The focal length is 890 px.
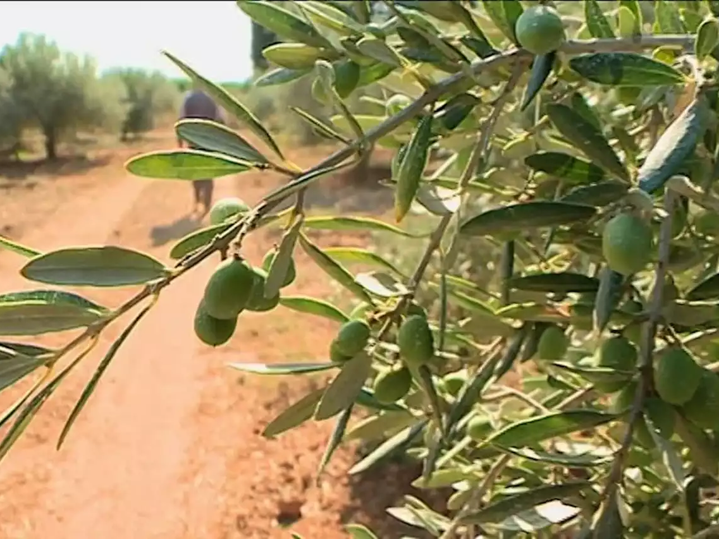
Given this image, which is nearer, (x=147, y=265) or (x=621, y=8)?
(x=147, y=265)

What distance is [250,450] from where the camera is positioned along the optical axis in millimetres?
1340

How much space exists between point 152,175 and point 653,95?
1.01 ft

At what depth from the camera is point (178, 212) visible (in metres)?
3.38

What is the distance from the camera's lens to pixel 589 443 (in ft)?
2.56

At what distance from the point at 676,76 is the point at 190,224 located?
2.66 meters

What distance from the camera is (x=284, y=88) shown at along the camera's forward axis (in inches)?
295

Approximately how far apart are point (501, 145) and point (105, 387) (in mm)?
1093

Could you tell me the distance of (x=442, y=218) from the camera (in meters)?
0.51

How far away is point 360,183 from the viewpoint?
5591 millimetres

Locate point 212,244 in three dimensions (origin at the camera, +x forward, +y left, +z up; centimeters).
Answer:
(33, 6, 1)

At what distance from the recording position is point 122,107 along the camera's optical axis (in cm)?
1050

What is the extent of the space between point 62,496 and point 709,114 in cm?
78

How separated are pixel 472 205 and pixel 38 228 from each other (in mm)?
2256

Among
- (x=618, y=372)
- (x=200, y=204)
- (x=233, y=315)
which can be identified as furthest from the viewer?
(x=200, y=204)

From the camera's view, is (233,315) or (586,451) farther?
(586,451)

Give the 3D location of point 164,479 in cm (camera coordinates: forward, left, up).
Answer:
(110, 24, -26)

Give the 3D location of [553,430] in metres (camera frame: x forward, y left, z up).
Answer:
(0.43, -0.09, -0.08)

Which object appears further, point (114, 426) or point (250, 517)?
point (114, 426)

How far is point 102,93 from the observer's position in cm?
980

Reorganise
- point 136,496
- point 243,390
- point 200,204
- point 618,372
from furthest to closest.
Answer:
point 200,204 > point 243,390 > point 136,496 > point 618,372

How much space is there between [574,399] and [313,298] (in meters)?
0.18

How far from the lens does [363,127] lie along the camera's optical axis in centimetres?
65
